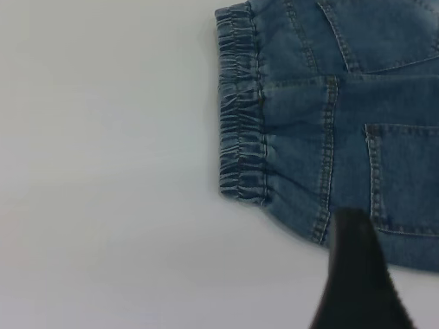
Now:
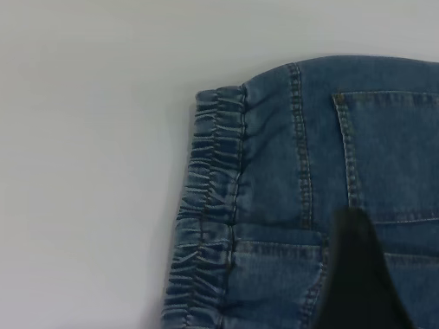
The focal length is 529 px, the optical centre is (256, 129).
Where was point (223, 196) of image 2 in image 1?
[249, 69]
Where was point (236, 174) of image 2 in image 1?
[255, 54]
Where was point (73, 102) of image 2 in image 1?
[129, 41]
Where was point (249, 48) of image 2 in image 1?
out of view
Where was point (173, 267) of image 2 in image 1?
[222, 110]
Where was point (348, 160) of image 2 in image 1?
[338, 36]
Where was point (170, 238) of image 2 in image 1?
[216, 105]
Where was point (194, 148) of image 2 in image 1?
[221, 45]
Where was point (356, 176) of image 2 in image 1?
[346, 45]
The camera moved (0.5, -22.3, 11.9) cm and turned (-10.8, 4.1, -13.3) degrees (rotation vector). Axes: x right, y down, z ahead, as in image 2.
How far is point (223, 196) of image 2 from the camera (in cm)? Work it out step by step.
In image 1: (249, 69)
Lens distortion: small
Corrected for the turn = (249, 69) rotated by (10.8, -4.1, 13.3) degrees = (237, -39)
Shift in y = -39 - 196 = -235 px
Pixels from centre = -39 - 129 = -168 px
Depth = (focal length · move down - pixels from centre · move ahead) / shift = (529 · (-22.3) - (-168) · 11.9) / (-235) = (-11796.7 - (-1999.2)) / (-235) = -9797.5 / (-235) = 41.7 cm
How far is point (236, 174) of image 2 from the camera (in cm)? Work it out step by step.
In image 1: (255, 54)
Lens distortion: small
Corrected for the turn = (255, 54) rotated by (10.8, -4.1, 13.3) degrees = (246, -54)
Shift in y = -54 - 174 = -228 px
Pixels from centre = -54 - 129 = -183 px
Depth = (focal length · move down - pixels from centre · move ahead) / shift = (529 · (-22.3) - (-183) · 11.9) / (-228) = (-11796.7 - (-2177.7)) / (-228) = -9619 / (-228) = 42.2 cm
